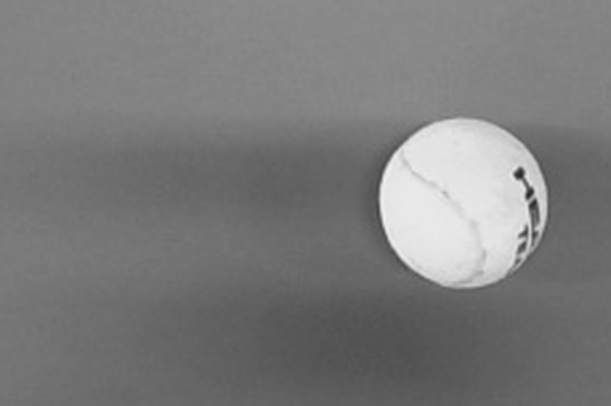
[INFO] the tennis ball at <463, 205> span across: 7 centimetres
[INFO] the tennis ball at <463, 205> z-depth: 39 centimetres
